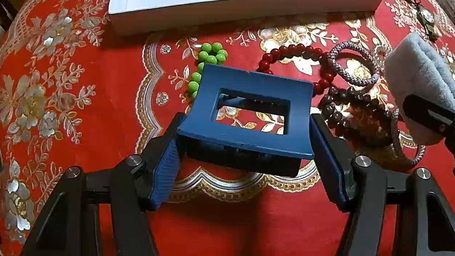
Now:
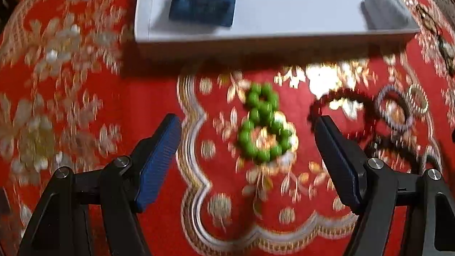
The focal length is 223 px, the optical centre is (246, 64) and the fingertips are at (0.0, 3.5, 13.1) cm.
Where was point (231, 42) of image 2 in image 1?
[188, 7]
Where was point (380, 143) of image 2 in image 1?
[337, 95]
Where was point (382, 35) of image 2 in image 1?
out of view
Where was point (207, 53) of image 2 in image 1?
[170, 23]
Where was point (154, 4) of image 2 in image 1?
out of view
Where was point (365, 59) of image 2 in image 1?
[324, 23]
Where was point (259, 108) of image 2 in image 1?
[206, 62]
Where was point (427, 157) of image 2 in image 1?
[399, 115]
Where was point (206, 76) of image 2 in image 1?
[167, 42]
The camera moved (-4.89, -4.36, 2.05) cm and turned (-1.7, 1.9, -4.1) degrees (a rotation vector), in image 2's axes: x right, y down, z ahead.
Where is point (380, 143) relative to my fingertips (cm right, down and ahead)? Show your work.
Same point in image 1: (337, 95)
Lens distortion: too large to triangulate
Depth by eye ≈ 16.6 cm
Right of the camera ≈ 12.2 cm
Down from the camera ≈ 7.1 cm
Offset = (right, down, depth) − fingertips = (12.2, 7.1, 16.6) − (0.0, 3.5, 13.1) = (12.2, 3.6, 3.5) cm
Between the fingers? no
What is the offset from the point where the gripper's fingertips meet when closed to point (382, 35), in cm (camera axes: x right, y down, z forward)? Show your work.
Same point in image 1: out of view, so can't triangulate
Depth by eye ≈ 21.7 cm
Right of the camera ≈ 15.4 cm
Down from the camera ≈ -3.3 cm
Offset = (right, down, depth) − fingertips = (15.4, -3.3, 21.7) − (0.0, 3.5, 13.1) = (15.4, -6.8, 8.6) cm
Between the fingers? no
